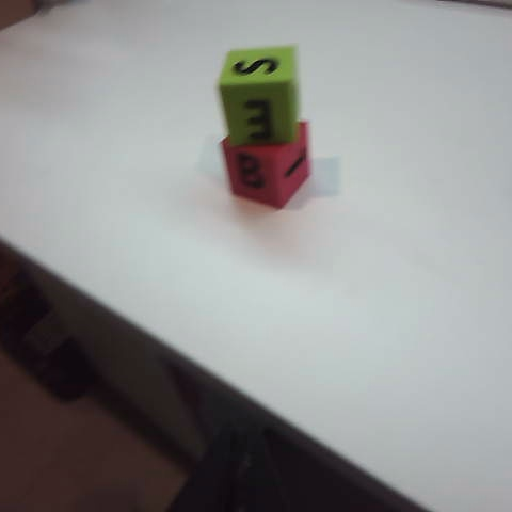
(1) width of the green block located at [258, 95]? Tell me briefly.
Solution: To grasp the green block located at [258, 95], the gripper must open about 2.1 inches.
